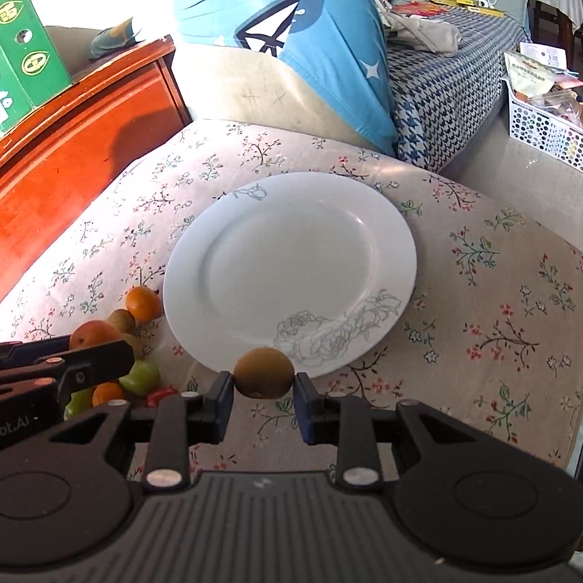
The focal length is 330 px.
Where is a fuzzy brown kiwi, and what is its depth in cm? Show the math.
Location: (263, 372)
Opposite edges: (263, 347), (263, 399)
Size in pixels = 399 − 347 = 52 px
Physical size ≈ 2.3 cm
Depth = focal length × physical size ÷ size in pixels = 330 × 2.3 ÷ 52 = 14.6 cm
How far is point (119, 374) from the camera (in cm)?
14.3
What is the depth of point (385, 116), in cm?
29.3
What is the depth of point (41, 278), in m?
0.36
